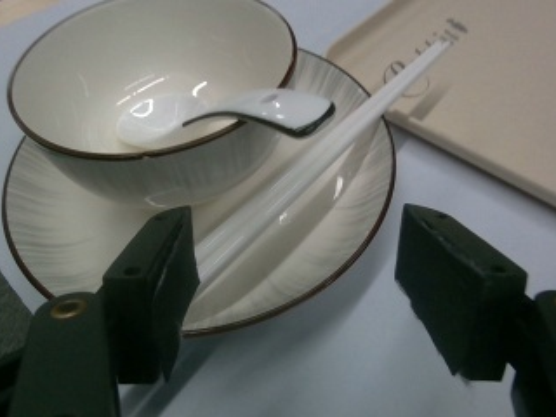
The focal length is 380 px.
**Question:** Estimate depth: the point at [551, 94]. I need it in cm.
**Answer:** 24.2 cm.

**Question:** Estimate depth: the point at [131, 87]. I need it in cm.
**Answer:** 19.0 cm.

**Question:** Estimate depth: the point at [355, 325]. I need it in cm.
**Answer:** 16.1 cm.

**Question:** Estimate depth: the point at [169, 254]. I need it in cm.
**Answer:** 7.9 cm.

**Question:** Estimate depth: the point at [353, 125]. I need it in cm.
**Answer:** 18.2 cm.

**Question:** Estimate depth: the point at [423, 341]. I need it in cm.
**Answer:** 15.8 cm.

